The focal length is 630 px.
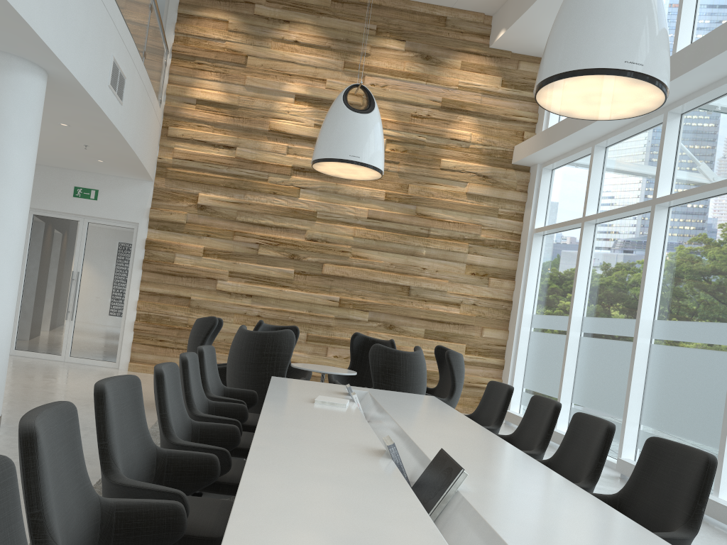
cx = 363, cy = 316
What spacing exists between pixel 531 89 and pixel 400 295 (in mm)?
4158

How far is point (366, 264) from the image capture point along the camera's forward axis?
1045 centimetres

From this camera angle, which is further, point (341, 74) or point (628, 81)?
point (341, 74)

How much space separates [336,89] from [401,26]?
1.52 metres

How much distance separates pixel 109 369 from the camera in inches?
397

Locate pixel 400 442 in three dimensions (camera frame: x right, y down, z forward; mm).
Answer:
(212, 733, 3650)

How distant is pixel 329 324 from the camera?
1041cm

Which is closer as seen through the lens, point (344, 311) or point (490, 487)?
point (490, 487)

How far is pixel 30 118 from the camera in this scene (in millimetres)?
5264

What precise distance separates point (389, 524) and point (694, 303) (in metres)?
5.84

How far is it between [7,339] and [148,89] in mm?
4535

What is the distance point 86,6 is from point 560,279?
715cm

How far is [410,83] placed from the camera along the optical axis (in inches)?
413

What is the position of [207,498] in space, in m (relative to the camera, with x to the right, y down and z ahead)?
(-0.72, 0.84, 2.89)

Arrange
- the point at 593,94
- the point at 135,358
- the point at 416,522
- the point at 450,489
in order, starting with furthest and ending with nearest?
the point at 135,358
the point at 593,94
the point at 450,489
the point at 416,522

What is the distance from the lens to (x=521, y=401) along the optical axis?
10.4 metres

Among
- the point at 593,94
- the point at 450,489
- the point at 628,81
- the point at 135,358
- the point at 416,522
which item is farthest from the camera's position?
the point at 135,358

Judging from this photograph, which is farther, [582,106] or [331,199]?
[331,199]

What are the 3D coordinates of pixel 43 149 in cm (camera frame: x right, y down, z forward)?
(-447, -233, 881)

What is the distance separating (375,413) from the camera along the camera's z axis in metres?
4.70

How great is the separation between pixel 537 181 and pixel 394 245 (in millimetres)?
2597

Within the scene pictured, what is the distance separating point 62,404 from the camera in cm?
202

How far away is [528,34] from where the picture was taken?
32.6 ft
